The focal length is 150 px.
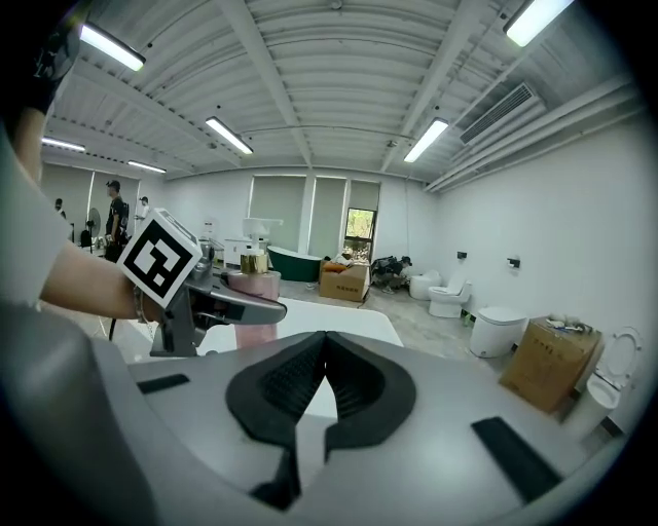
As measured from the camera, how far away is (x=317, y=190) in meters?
3.67

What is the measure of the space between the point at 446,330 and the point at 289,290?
2616 mm

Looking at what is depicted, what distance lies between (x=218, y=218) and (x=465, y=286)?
228.15 inches

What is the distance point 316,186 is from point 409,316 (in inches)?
136.12

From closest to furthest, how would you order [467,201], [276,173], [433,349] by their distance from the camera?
[433,349]
[467,201]
[276,173]

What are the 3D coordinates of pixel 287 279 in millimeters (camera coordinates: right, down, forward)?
(-928, 489, 3349)

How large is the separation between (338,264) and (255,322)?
8.138ft

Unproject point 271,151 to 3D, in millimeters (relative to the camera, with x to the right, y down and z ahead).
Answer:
(-1309, -2431, 3024)

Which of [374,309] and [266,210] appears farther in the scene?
[266,210]

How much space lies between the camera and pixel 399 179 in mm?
3366

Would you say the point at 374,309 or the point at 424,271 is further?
the point at 424,271

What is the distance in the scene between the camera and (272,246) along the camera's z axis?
12.730 feet

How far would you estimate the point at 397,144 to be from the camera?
1869 mm

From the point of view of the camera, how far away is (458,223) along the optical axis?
255.7cm

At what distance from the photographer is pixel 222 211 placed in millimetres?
3777

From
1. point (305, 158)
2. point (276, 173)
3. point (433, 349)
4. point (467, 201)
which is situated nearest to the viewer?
point (433, 349)

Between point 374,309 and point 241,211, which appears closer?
point 374,309

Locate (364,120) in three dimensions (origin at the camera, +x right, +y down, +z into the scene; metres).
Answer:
(0.529, -2.068, 1.858)

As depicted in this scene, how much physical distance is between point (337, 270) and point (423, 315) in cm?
157.6

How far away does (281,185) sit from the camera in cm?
369.1

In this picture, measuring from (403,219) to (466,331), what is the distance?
2.69 meters

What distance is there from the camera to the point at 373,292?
10.489 ft

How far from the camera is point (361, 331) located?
775mm
